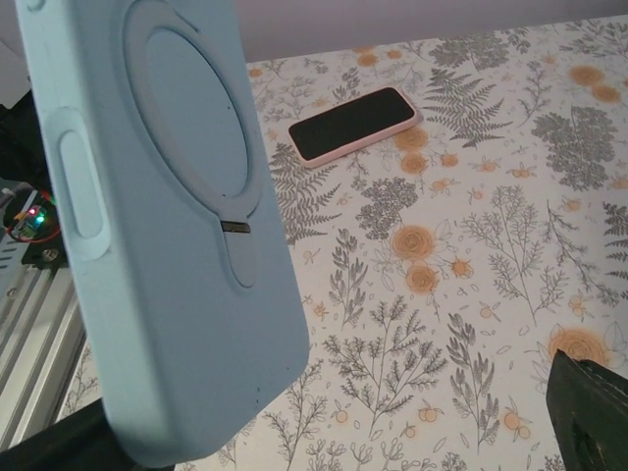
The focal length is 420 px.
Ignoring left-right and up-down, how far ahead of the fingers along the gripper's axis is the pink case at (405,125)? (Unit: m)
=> 0.440
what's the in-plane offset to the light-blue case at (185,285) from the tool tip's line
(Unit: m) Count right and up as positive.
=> [-0.039, 0.026]
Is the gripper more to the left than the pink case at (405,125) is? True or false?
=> true
